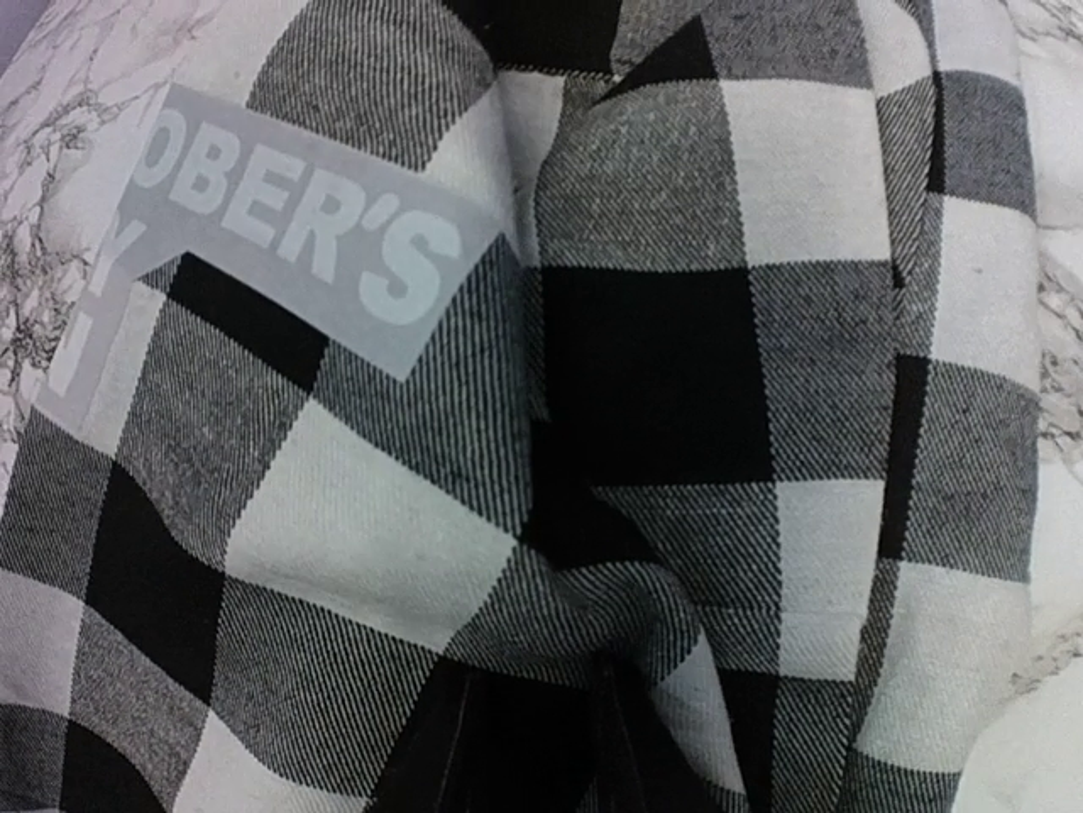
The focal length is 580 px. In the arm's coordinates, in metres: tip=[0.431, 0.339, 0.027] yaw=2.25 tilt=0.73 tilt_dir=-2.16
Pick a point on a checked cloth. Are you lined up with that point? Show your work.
Checked cloth: at (674, 537)
Going straight down, the gripper lands at: (537, 694)
Gap right in the picture ≈ 0.025 m
Gap up in the picture ≈ 0.028 m
Picture right, in the arm's axes = (cos(yaw), sin(yaw)) = (cos(2.25), sin(2.25)) = (-0.628, 0.778)
Picture up, in the arm's axes = (-sin(yaw), cos(yaw)) = (-0.778, -0.628)
Move = gap right · picture right + gap up · picture up = 0.025 · (-0.628, 0.778) + 0.028 · (-0.778, -0.628) = (-0.037, 0.002) m
Target = tip + move = (0.431, 0.339) + (-0.037, 0.002) = (0.394, 0.341) m
Length of the move = √((-0.037)² + 0.002²) = 0.037 m
Lined up (within 0.02 m)? 0.037 ≥ 0.02, so no
